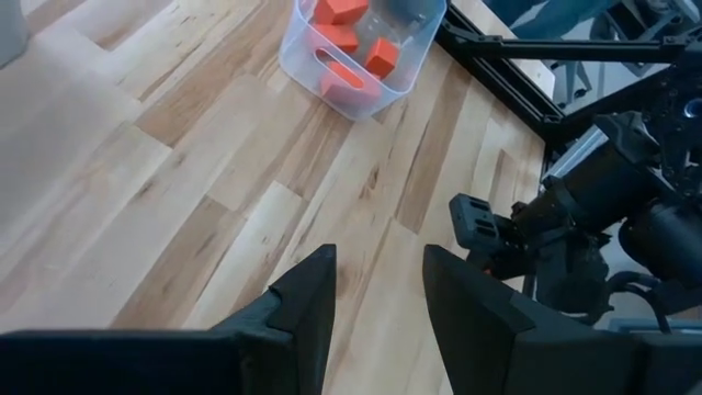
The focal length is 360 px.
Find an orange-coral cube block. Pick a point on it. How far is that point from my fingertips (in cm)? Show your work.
Where the fingertips would meet: at (386, 263), depth ≈ 11.0 cm
Orange-coral cube block: at (384, 54), depth ≈ 43.5 cm
Forward = object depth − fingertip depth = 43.5 − 11.0 = 32.5 cm
Right of the fingertips ≈ 2.8 cm
Down from the fingertips ≈ -19.9 cm
Straight-line distance = √(forward² + right² + down²) = √(32.5² + 2.8² + (-19.9)²) = 38.2 cm
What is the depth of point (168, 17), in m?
0.345
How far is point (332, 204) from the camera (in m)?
0.377
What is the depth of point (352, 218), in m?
0.383
